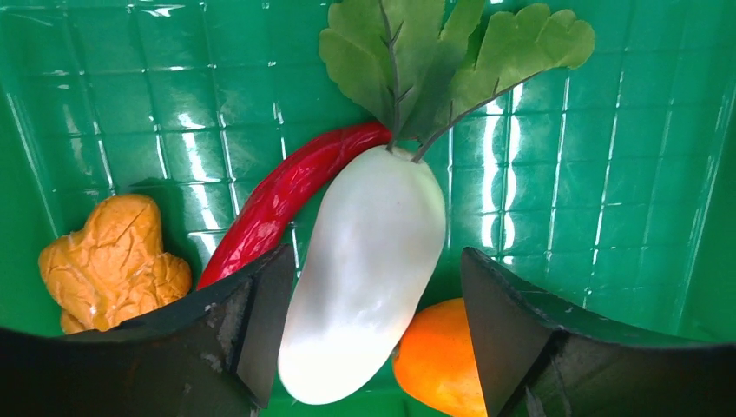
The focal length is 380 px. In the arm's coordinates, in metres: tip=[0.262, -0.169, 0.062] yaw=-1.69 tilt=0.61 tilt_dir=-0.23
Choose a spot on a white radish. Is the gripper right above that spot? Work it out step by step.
White radish: pixel (364, 269)
Where the gripper would land: (374, 257)
Offset right in the image ≈ -0.004 m
Offset up in the image ≈ -0.001 m
Image right, in the arm's axes = (cos(yaw), sin(yaw)) = (cos(-1.69), sin(-1.69)) = (-0.119, -0.993)
Image up, in the arm's axes = (-sin(yaw), cos(yaw)) = (0.993, -0.119)
Move = offset right × image right + offset up × image up = -0.004 × (-0.119, -0.993) + (-0.001) × (0.993, -0.119) = (-0.001, 0.004) m
Target = tip + move = (0.262, -0.169) + (-0.001, 0.004) = (0.261, -0.165) m
Length of the move = √((-0.001)² + 0.004²) = 0.004 m
Lined up (within 0.02 m)? 0.004 < 0.02, so yes
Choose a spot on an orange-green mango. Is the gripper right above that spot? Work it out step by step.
Orange-green mango: pixel (438, 360)
Where the gripper would land: (374, 257)
Offset right in the image ≈ 0.029 m
Offset up in the image ≈ -0.051 m
Image right, in the arm's axes = (cos(yaw), sin(yaw)) = (cos(-1.69), sin(-1.69)) = (-0.119, -0.993)
Image up, in the arm's axes = (-sin(yaw), cos(yaw)) = (0.993, -0.119)
Move = offset right × image right + offset up × image up = 0.029 × (-0.119, -0.993) + (-0.051) × (0.993, -0.119) = (-0.054, -0.023) m
Target = tip + move = (0.262, -0.169) + (-0.054, -0.023) = (0.208, -0.192) m
Length of the move = √((-0.054)² + (-0.023)²) = 0.059 m
Lined up (within 0.02 m)? 0.059 ≥ 0.02, so no
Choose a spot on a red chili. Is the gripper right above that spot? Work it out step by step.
Red chili: pixel (285, 195)
Where the gripper would land: (374, 257)
Offset right in the image ≈ -0.037 m
Offset up in the image ≈ 0.021 m
Image right, in the arm's axes = (cos(yaw), sin(yaw)) = (cos(-1.69), sin(-1.69)) = (-0.119, -0.993)
Image up, in the arm's axes = (-sin(yaw), cos(yaw)) = (0.993, -0.119)
Move = offset right × image right + offset up × image up = -0.037 × (-0.119, -0.993) + 0.021 × (0.993, -0.119) = (0.025, 0.034) m
Target = tip + move = (0.262, -0.169) + (0.025, 0.034) = (0.287, -0.135) m
Length of the move = √(0.025² + 0.034²) = 0.042 m
Lined up (within 0.02 m)? 0.042 ≥ 0.02, so no
